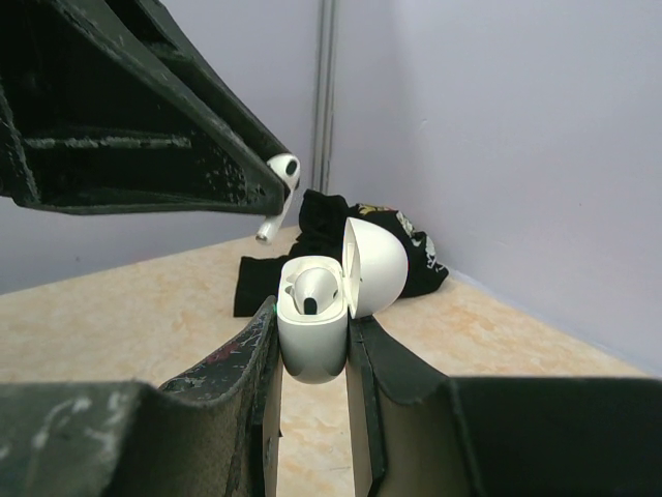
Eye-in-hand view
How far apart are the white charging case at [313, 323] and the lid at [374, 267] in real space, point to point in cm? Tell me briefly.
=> About 2.3 centimetres.
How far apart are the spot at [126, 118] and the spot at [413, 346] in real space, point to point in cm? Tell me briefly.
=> About 48.6 centimetres.
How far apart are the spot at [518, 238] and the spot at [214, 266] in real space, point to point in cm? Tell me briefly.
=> About 50.8 centimetres.
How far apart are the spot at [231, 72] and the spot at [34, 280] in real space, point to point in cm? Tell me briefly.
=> About 49.6 centimetres.
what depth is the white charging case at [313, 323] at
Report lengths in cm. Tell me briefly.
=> Approximately 10.9 centimetres.
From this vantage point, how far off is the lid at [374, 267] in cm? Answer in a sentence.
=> That's 11.2 centimetres.
